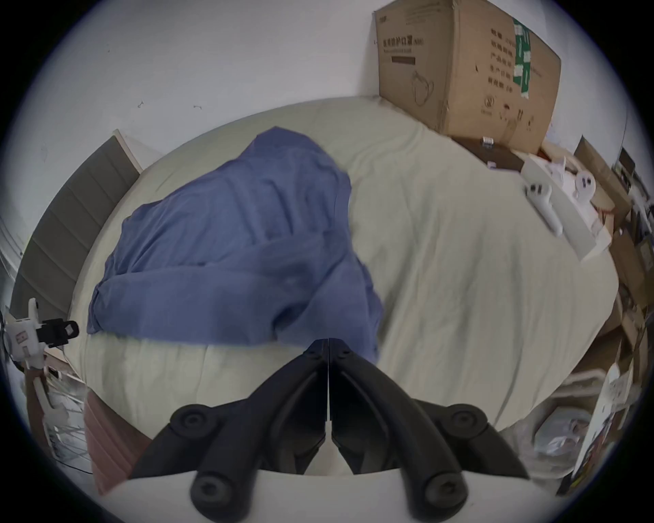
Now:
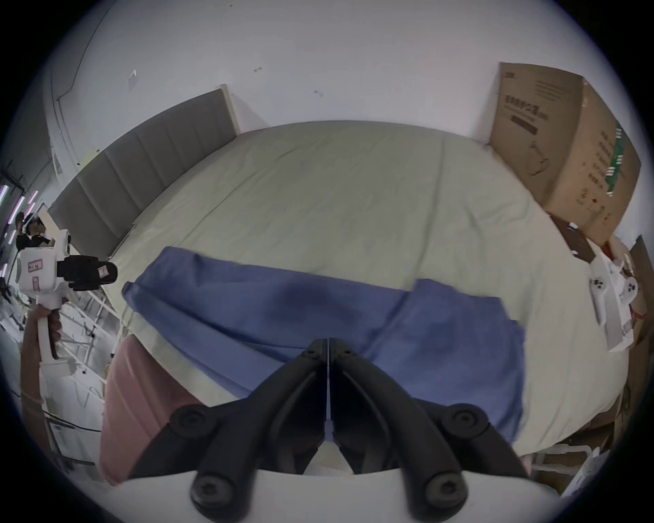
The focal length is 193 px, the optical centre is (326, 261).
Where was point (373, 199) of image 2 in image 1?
[220, 194]
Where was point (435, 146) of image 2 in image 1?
[308, 115]
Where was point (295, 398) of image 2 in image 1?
on the gripper
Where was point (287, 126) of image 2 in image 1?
[177, 149]
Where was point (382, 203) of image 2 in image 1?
[227, 195]
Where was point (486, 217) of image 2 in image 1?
[349, 161]
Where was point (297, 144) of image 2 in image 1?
[178, 165]
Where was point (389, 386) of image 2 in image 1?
on the gripper
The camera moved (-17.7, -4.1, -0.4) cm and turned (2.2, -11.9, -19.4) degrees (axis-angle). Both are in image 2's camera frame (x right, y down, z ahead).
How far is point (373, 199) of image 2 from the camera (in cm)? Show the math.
Match in image 1: (220, 194)
Lens distortion: too large to triangulate
Estimated depth ≈ 36.8 cm
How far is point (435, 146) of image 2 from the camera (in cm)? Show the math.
Match in image 1: (308, 115)
Lens distortion: too large to triangulate
Estimated depth ≈ 54.9 cm
